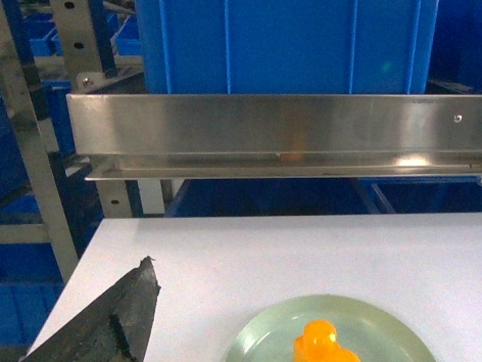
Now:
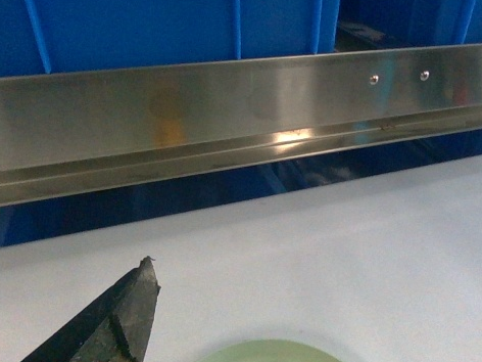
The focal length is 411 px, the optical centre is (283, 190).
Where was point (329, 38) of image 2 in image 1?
[420, 83]
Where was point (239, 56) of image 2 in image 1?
[350, 92]
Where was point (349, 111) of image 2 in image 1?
[436, 143]
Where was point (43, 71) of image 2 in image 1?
[226, 92]
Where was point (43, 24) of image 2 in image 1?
[231, 64]
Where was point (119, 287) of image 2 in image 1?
on the gripper
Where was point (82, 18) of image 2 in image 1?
[254, 62]
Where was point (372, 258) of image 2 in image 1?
[448, 268]
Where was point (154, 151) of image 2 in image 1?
[284, 156]
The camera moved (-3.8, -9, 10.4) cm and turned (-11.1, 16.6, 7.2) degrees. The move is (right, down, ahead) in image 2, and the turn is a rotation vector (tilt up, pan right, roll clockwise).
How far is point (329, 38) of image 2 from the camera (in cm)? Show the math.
Match in image 1: (420, 83)
Lens distortion: small
With the camera's turn undone = (420, 83) rotated by (11.1, -16.6, -7.2) degrees = (282, -10)
Disparity in y = -10 - 38 = -48 px
Pixels from centre = -10 - 190 = -200 px
Depth = (focal length * move down - pixels from centre * move ahead) / disparity = (411 * (-9) - (-200) * 10.4) / (-48) = (-3699 - (-2080)) / (-48) = -1619 / (-48) = 33.7 cm
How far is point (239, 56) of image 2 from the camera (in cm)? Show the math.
Match in image 1: (350, 92)
Lens distortion: small
With the camera's turn undone = (350, 92) rotated by (11.1, -16.6, -7.2) degrees = (211, 2)
Disparity in y = 2 - 56 = -54 px
Pixels from centre = 2 - 190 = -188 px
Depth = (focal length * move down - pixels from centre * move ahead) / disparity = (411 * (-9) - (-188) * 10.4) / (-54) = (-3699 - (-1955.2)) / (-54) = -1743.8 / (-54) = 32.3 cm
